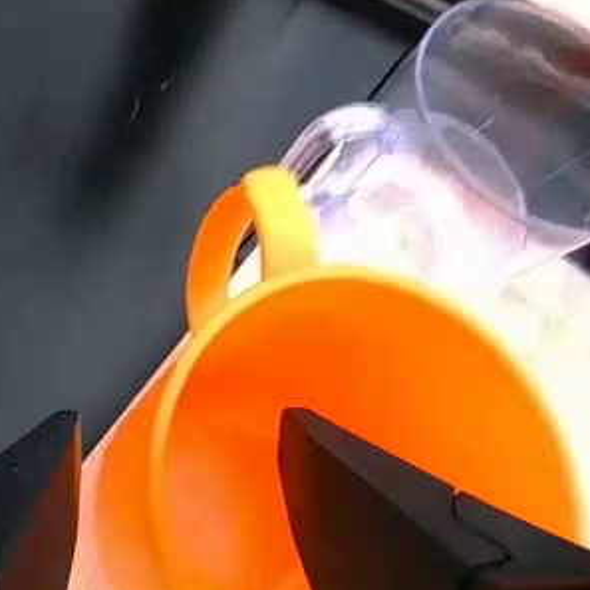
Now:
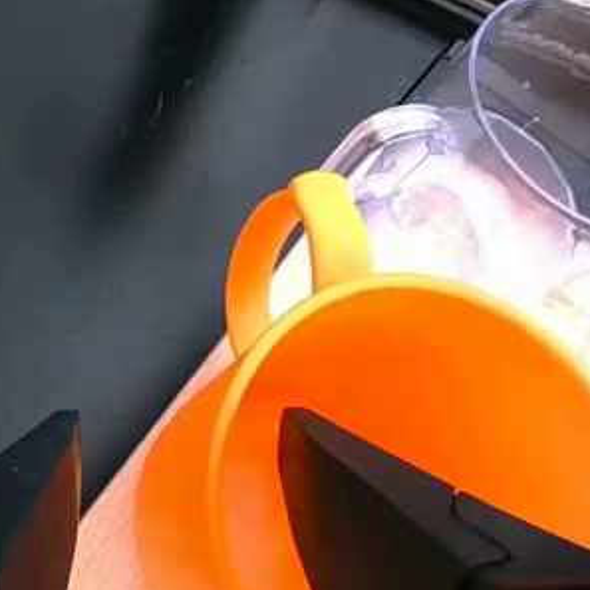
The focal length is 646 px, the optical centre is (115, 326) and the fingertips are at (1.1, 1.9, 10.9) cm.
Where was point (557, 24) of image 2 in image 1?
[499, 32]
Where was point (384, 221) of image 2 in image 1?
[340, 218]
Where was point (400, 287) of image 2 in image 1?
[343, 278]
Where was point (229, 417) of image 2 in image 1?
[173, 406]
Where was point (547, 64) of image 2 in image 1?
[494, 69]
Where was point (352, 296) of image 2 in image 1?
[295, 287]
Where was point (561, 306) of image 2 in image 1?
[515, 302]
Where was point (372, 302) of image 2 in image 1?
[316, 293]
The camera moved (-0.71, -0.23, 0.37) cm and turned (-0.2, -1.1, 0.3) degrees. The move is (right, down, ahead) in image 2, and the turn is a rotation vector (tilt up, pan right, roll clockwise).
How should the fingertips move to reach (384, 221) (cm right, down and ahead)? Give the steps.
Match in image 1: (340, 218)
Lens distortion: small
Corrected for the turn = (340, 218) rotated by (0.2, 1.1, -0.3) degrees = (354, 214)
Shift in x = 354 - 384 = -30 px
Pixels from centre = 354 - 115 = 239 px
Depth = (focal length × move right - pixels from centre × move ahead) / shift = (646 × (-0.71) - 239 × 0.37) / (-30) = (-458.66 - 88.43) / (-30) = -547.09 / (-30) = 18.2 cm
Right of the camera = (x - centre x) × depth / focal length = (384 - 115) × 18.2 / 646 = 7.6 cm
Down from the camera = (y - centre y) × depth / focal length = (221 - 326) × 18.2 / 646 = -3.0 cm
Offset = (right, down, depth) - fingertips = (7.6, -3.0, 18.2) - (1.1, 1.9, 10.9) = (6.5, -4.9, 7.3) cm
Between the fingers? no
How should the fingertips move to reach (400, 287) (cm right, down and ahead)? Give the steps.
Match in image 1: (343, 278)
Lens distortion: small
Corrected for the turn = (343, 278) rotated by (0.2, 1.1, -0.3) degrees = (357, 274)
Shift in x = 357 - 400 = -43 px
Pixels from centre = 357 - 115 = 242 px
Depth = (focal length × move right - pixels from centre × move ahead) / shift = (646 × (-0.71) - 242 × 0.37) / (-43) = (-458.66 - 89.54) / (-43) = -548.2 / (-43) = 12.7 cm
Right of the camera = (x - centre x) × depth / focal length = (400 - 115) × 12.7 / 646 = 5.6 cm
Down from the camera = (y - centre y) × depth / focal length = (287 - 326) × 12.7 / 646 = -0.8 cm
Offset = (right, down, depth) - fingertips = (5.6, -0.8, 12.7) - (1.1, 1.9, 10.9) = (4.5, -2.7, 1.8) cm
Between the fingers? no
